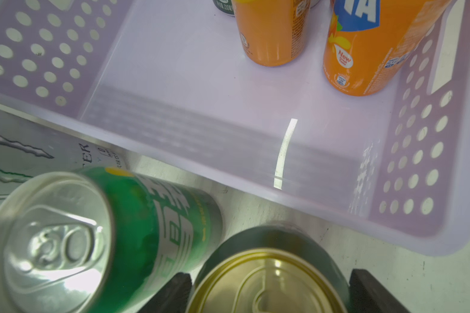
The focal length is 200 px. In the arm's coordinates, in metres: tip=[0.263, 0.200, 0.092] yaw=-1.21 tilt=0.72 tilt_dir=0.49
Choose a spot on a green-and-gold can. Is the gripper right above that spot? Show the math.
Green-and-gold can: pixel (265, 286)
Spot straight below the gripper: (259, 278)
Error right in the image ≈ 0.005 m
Error up in the image ≈ 0.005 m, ignoring height (the point only appears below the landing spot because of the viewpoint)
Image right, in the arm's axes = (cos(yaw), sin(yaw)) = (cos(-1.21), sin(-1.21)) = (0.353, -0.936)
Image up, in the arm's axes = (-sin(yaw), cos(yaw)) = (0.936, 0.353)
Move = error right × image right + error up × image up = 0.005 × (0.353, -0.936) + 0.005 × (0.936, 0.353) = (0.006, -0.003) m
New position = tip + move = (0.263, 0.200) + (0.006, -0.003) = (0.269, 0.197) m
Distance to move = √(0.006² + (-0.003)²) = 0.007 m
Lined up (within 0.02 m)? 0.007 < 0.02, so yes
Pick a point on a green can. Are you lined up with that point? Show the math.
Green can: pixel (86, 243)
Spot straight below the gripper: (259, 278)
Error right in the image ≈ -0.060 m
Error up in the image ≈ 0.016 m
Image right, in the arm's axes = (cos(yaw), sin(yaw)) = (cos(-1.21), sin(-1.21)) = (0.353, -0.936)
Image up, in the arm's axes = (-sin(yaw), cos(yaw)) = (0.936, 0.353)
Move = error right × image right + error up × image up = -0.060 × (0.353, -0.936) + 0.016 × (0.936, 0.353) = (-0.006, 0.062) m
New position = tip + move = (0.263, 0.200) + (-0.006, 0.062) = (0.257, 0.262) m
Distance to move = √((-0.006)² + 0.062²) = 0.062 m
Lined up (within 0.02 m)? 0.062 ≥ 0.02, so no
